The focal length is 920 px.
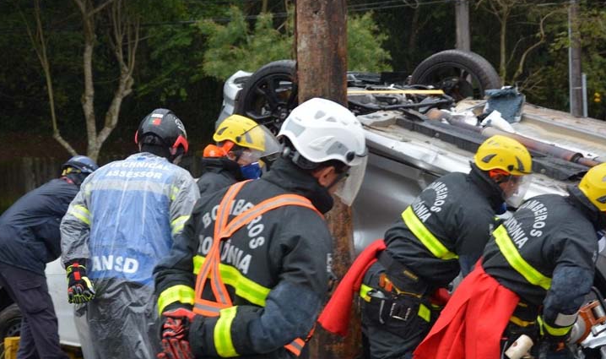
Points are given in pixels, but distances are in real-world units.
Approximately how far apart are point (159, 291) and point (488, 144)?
1.98m

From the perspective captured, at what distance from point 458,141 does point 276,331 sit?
2.82 meters

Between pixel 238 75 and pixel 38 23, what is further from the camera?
pixel 38 23

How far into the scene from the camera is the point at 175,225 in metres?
4.59

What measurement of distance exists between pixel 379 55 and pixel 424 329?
13490 mm

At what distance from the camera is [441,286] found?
462 cm

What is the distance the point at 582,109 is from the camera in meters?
17.1

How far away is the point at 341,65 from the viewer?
4.71m

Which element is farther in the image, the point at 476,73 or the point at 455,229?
the point at 476,73

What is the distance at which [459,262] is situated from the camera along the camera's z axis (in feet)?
14.6

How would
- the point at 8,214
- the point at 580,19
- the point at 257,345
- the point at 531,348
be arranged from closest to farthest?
1. the point at 257,345
2. the point at 531,348
3. the point at 8,214
4. the point at 580,19

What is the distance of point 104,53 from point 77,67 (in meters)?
0.78

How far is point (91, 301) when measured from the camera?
184 inches

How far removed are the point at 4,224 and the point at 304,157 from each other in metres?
4.18

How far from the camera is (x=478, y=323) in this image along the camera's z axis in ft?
13.3

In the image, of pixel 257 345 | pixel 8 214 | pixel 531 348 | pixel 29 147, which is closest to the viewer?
pixel 257 345

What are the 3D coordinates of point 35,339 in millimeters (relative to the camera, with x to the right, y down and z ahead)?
(-1851, 1112, 6357)

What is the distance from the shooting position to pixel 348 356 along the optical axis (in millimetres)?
4883

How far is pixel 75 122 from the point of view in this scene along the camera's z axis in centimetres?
2568

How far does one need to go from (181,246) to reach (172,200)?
149cm

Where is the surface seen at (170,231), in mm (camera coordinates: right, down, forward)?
(-673, 265, 4640)

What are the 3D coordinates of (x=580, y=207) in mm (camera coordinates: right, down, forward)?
(1209, 121, 3972)

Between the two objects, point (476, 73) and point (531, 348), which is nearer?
point (531, 348)
